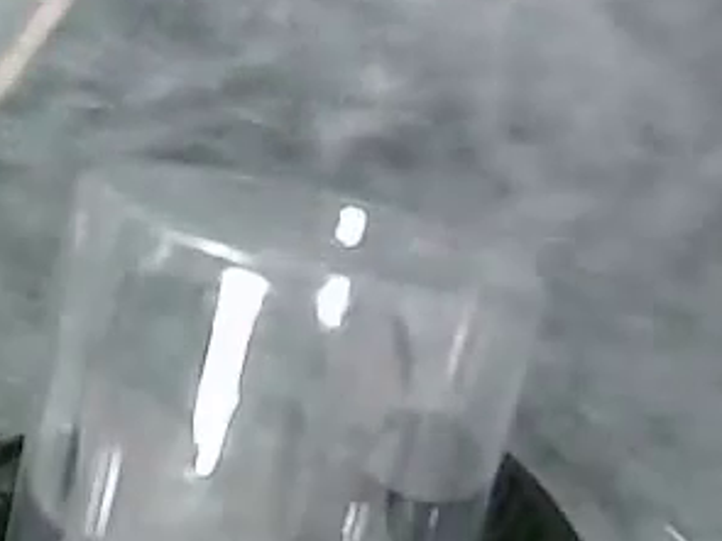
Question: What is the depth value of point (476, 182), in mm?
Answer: Roughly 146 mm.

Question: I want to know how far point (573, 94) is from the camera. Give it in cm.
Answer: Roughly 14.6 cm.

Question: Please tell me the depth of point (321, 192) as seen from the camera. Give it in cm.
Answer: Roughly 14.6 cm.

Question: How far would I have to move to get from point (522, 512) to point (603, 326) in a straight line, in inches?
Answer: Roughly 1.4 in.

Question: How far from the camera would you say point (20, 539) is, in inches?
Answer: Roughly 4.6 in.

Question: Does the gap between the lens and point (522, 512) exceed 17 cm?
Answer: Nope.

